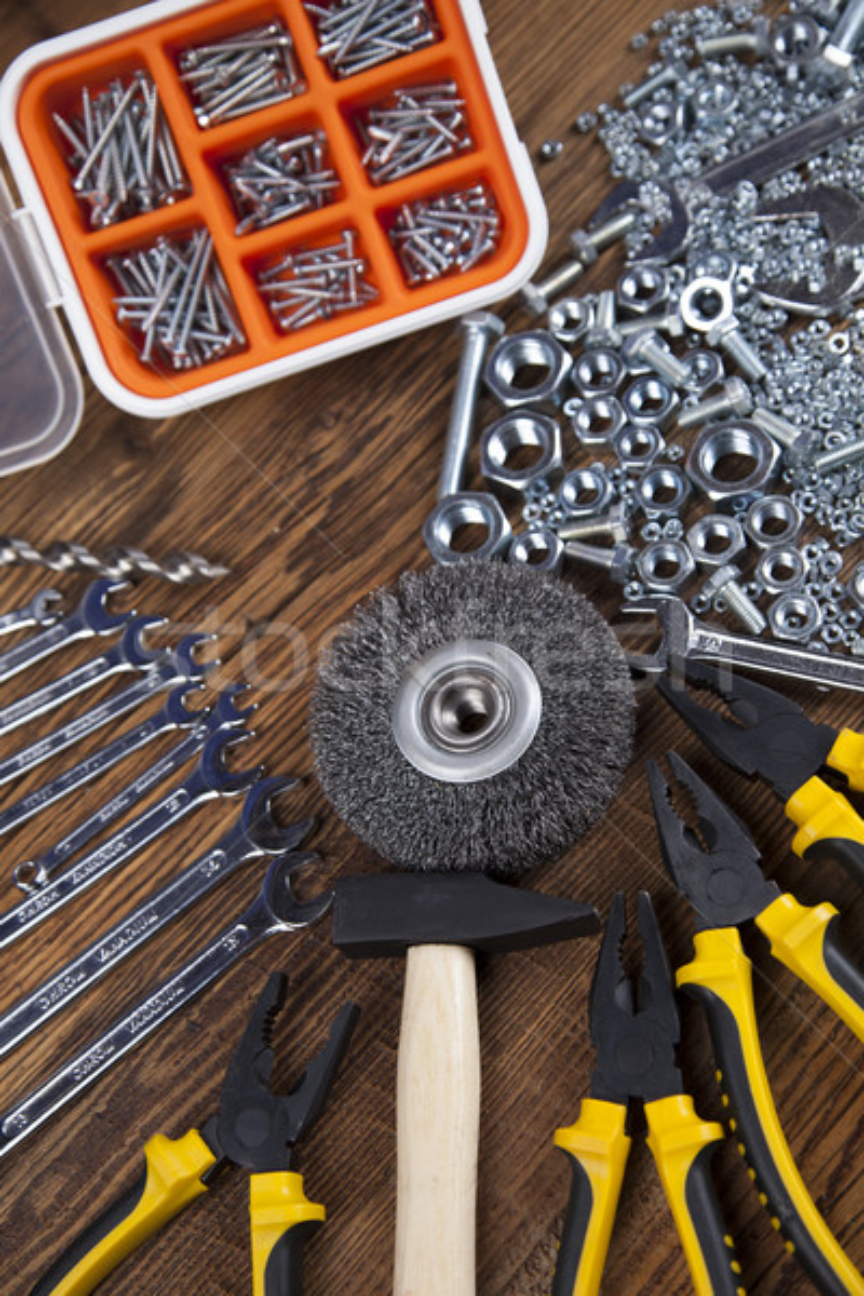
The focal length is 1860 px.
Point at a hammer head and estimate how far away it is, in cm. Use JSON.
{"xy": [448, 914], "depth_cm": 62.3}
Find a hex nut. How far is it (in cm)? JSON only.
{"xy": [729, 454], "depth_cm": 69.3}
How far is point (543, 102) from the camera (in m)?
0.723
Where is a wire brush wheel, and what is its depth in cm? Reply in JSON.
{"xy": [471, 718], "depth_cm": 66.5}
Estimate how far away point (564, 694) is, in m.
0.634
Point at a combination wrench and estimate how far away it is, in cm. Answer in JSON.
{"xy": [135, 789], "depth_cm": 69.6}
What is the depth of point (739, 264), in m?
0.699
